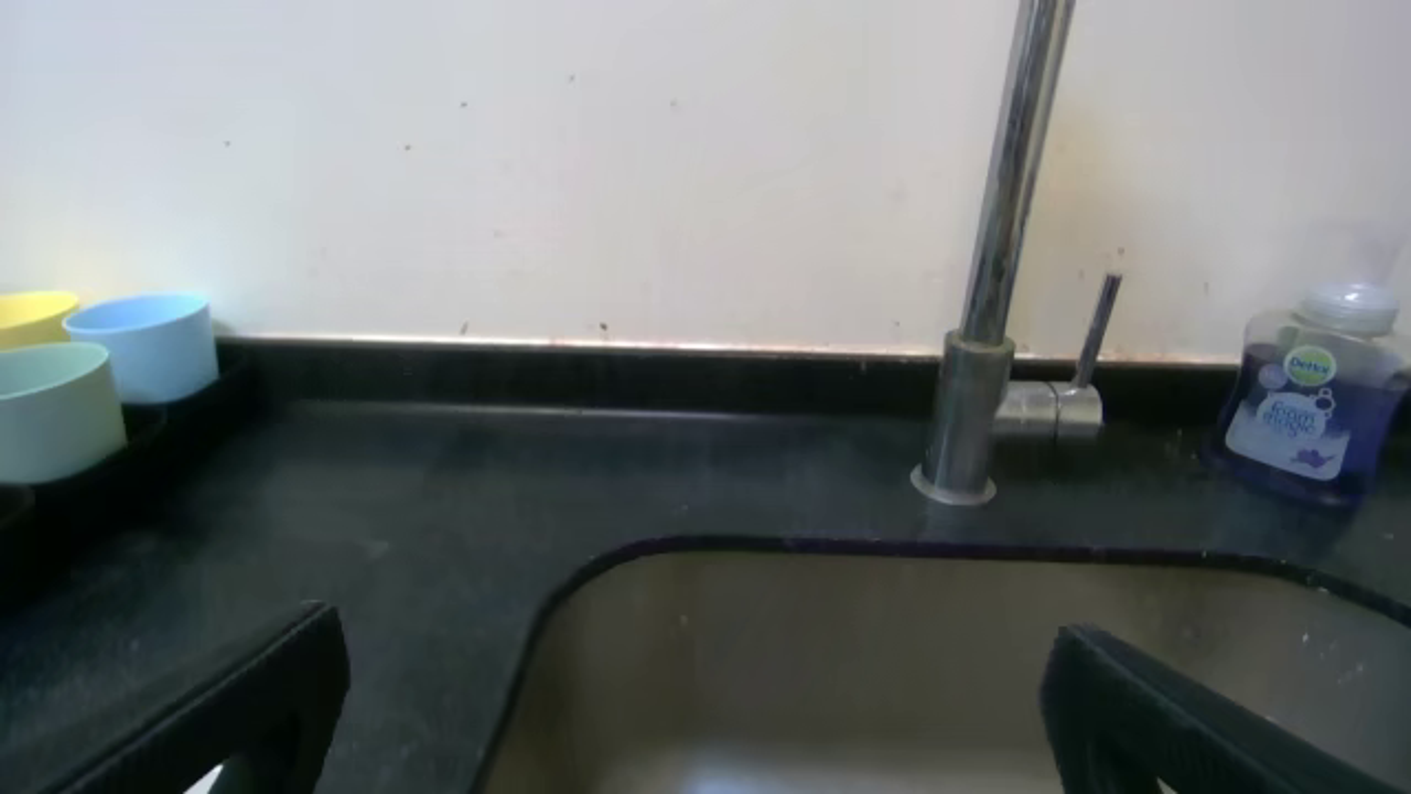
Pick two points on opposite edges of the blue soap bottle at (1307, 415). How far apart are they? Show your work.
True size ≈ 12.4 cm
Opposite edges: (1283, 492), (1351, 284)
Size in the image = sqrt((1351 - 1283)^2 + (492 - 284)^2) = 219 px
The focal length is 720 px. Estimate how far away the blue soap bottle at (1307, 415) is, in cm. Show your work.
Depth = focal length * true size / size in the image = 720 * 12.4 / 219 = 40.8 cm
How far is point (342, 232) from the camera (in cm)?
47.7
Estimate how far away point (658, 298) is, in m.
0.485
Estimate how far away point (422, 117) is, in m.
0.442
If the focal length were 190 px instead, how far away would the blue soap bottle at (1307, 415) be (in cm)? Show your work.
Depth = focal length * true size / size in the image = 190 * 12.4 / 219 = 10.8 cm
